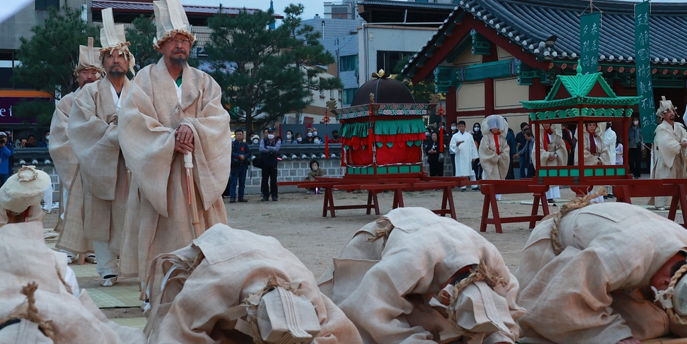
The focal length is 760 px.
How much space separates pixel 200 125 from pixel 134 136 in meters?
0.41

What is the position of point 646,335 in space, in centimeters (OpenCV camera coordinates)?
(129, 70, 324)

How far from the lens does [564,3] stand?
1944 centimetres

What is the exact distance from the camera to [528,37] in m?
16.2

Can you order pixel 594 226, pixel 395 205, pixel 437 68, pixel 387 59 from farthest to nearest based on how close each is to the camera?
pixel 387 59, pixel 437 68, pixel 395 205, pixel 594 226

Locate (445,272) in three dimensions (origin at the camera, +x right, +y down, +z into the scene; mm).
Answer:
(390, 385, 2916)

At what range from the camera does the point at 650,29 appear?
1884 cm

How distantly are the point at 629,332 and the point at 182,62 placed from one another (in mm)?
3130

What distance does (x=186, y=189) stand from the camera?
4.71m

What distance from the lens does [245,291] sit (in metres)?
2.55

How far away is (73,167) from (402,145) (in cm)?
446

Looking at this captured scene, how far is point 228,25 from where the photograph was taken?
19.3 metres

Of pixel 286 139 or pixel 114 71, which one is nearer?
pixel 114 71

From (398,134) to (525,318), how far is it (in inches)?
257

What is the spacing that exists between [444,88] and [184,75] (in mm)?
14424

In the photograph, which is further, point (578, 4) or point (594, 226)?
point (578, 4)

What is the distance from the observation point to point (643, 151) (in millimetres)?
18828

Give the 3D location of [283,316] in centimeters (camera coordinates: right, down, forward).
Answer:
(-19, 45, 236)

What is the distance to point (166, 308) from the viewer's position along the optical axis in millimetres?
2855

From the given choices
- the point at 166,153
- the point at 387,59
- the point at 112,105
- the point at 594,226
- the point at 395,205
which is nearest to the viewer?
the point at 594,226

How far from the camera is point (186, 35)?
4.90 m

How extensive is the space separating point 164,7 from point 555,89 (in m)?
5.14

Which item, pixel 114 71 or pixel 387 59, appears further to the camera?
pixel 387 59
